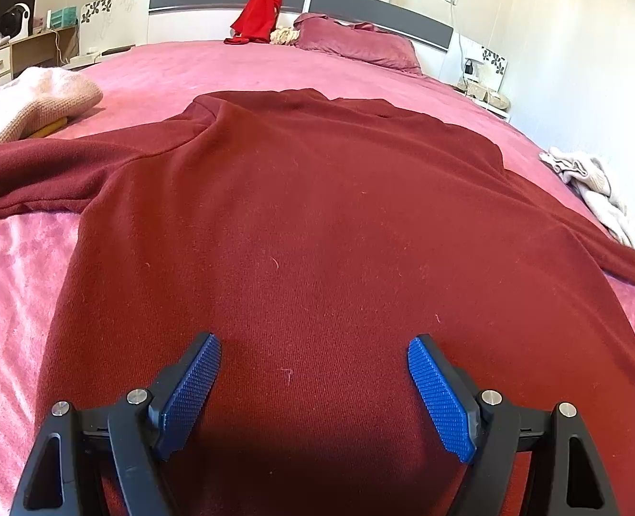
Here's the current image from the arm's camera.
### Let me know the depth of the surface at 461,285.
14.9 cm

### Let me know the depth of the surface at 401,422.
9.6 cm

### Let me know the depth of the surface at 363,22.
131.4 cm

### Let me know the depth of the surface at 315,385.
10.2 cm

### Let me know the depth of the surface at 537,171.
42.7 cm

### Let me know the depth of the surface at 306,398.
9.8 cm

